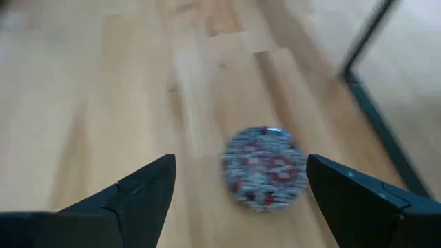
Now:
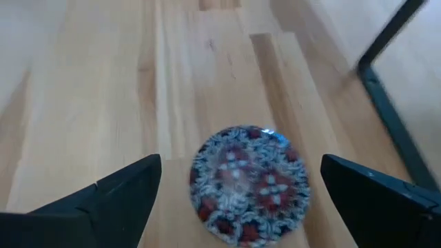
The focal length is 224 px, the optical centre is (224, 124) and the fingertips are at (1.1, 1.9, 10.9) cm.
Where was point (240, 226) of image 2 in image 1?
[262, 194]
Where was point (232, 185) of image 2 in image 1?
[253, 168]
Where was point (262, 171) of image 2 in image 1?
[273, 157]
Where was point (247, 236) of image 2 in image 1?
[267, 201]
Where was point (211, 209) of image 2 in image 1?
[240, 185]
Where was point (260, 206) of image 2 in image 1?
[274, 180]
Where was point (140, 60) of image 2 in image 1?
[168, 83]
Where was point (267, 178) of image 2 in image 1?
[276, 161]
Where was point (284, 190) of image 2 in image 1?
[291, 167]
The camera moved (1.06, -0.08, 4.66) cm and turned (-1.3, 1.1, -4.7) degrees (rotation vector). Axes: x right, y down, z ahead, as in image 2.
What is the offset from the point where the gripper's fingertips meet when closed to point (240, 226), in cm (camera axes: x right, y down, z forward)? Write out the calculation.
Same point in image 1: (262, 194)
Lens distortion: small
Corrected for the turn = (262, 194) rotated by (1.3, -1.1, 4.7) degrees = (252, 191)
Parallax in y = 191 - 226 = -35 px
Pixels from centre = 191 - 124 = 67 px
Depth = (focal length * move down - pixels from centre * move ahead) / parallax = (224 * (-0.08) - 67 * 4.66) / (-35) = (-17.92 - 312.22) / (-35) = -330.14 / (-35) = 9.4 cm
Right of the camera = (x - centre x) * depth / focal length = (240 - 224) * 9.4 / 224 = 0.7 cm
Down from the camera = (y - centre y) * depth / focal length = (226 - 124) * 9.4 / 224 = 4.3 cm
From the fingertips = (right, down, depth) - fingertips = (0.7, 4.3, 9.4) - (1.1, 1.9, 10.9) = (-0.4, 2.4, -1.5) cm
Between the fingers? no
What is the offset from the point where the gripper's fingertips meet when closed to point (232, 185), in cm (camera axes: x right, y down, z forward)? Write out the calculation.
Same point in image 1: (253, 168)
Lens distortion: small
Corrected for the turn = (253, 168) rotated by (1.3, -1.1, 4.7) degrees = (245, 165)
Parallax in y = 165 - 185 = -20 px
Pixels from centre = 165 - 124 = 41 px
Depth = (focal length * move down - pixels from centre * move ahead) / parallax = (224 * (-0.08) - 41 * 4.66) / (-20) = (-17.92 - 191.06) / (-20) = -208.98 / (-20) = 10.4 cm
Right of the camera = (x - centre x) * depth / focal length = (232 - 224) * 10.4 / 224 = 0.4 cm
Down from the camera = (y - centre y) * depth / focal length = (185 - 124) * 10.4 / 224 = 2.8 cm
From the fingertips = (right, down, depth) - fingertips = (0.4, 2.8, 10.4) - (1.1, 1.9, 10.9) = (-0.7, 0.9, -0.5) cm
Between the fingers? yes
